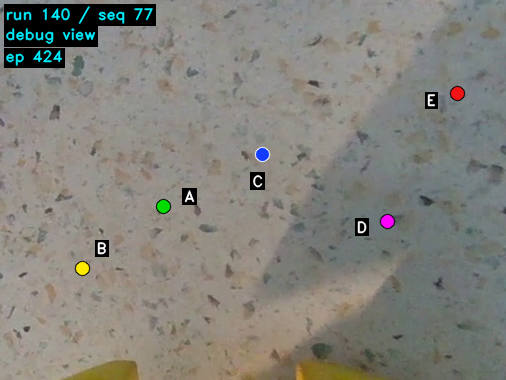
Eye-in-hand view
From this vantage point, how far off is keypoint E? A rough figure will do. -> Roughly 96 mm
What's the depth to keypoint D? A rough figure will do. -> Roughly 96 mm
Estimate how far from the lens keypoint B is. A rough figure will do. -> Roughly 109 mm
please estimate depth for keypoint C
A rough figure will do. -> Roughly 102 mm
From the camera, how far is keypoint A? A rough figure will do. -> Roughly 106 mm
